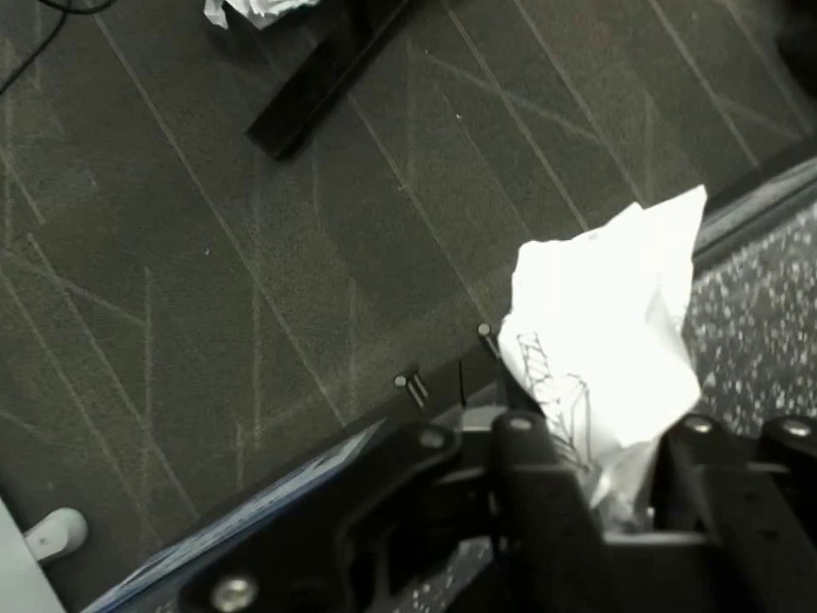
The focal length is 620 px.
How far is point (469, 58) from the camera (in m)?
1.103
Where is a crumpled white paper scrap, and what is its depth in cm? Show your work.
Position in the image: (606, 316)
Endpoints: (498, 348), (688, 353)
Apparent span = sqrt((688 - 498)**2 + (353 - 348)**2) = 190 px
Physical span ~ 4.1 cm
Depth = focal length * physical span / apparent span = 620 * 4.1 / 190 = 13.4 cm
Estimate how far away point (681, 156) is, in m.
1.092
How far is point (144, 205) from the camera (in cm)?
110.9
